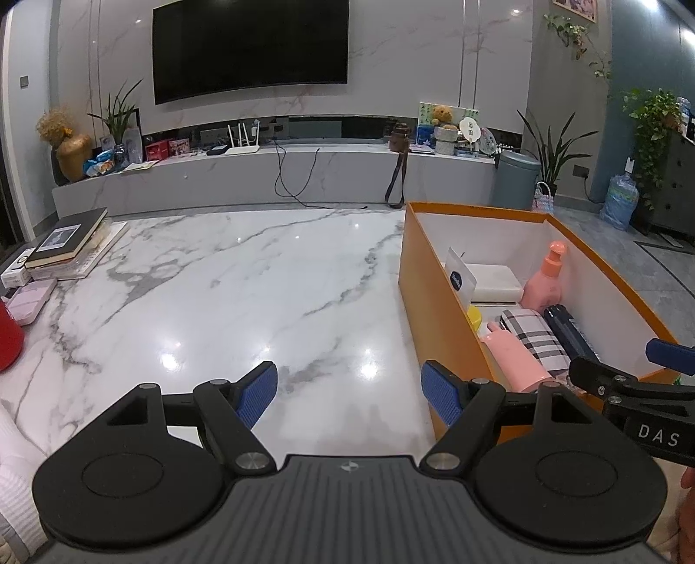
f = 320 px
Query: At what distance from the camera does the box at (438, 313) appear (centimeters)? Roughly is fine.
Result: 26
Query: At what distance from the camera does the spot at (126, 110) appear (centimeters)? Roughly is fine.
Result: 156
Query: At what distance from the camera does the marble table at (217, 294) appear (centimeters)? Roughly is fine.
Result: 41
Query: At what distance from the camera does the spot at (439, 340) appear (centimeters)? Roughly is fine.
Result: 26
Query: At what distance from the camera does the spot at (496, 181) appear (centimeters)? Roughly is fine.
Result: 165
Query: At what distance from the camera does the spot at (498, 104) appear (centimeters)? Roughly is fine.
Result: 165
